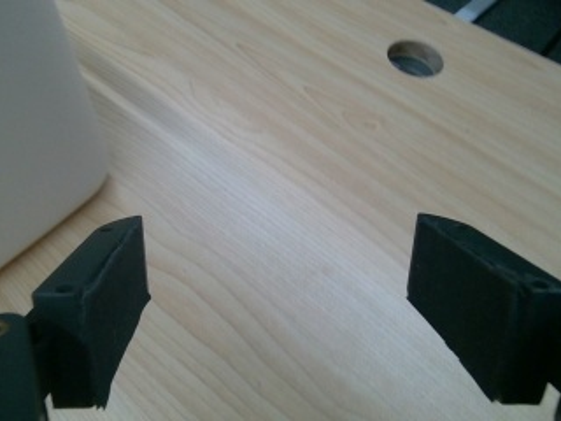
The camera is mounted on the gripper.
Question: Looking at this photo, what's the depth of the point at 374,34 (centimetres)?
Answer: I'd say 36.2 centimetres.

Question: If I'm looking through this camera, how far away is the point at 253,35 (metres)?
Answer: I'd say 0.341 metres.

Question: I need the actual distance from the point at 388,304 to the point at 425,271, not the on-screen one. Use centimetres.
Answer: It comes to 14.8 centimetres.

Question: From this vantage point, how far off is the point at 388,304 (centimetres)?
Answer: 23.4 centimetres from the camera.

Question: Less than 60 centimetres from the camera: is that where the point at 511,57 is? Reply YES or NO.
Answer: YES

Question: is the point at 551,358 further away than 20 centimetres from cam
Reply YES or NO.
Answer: NO

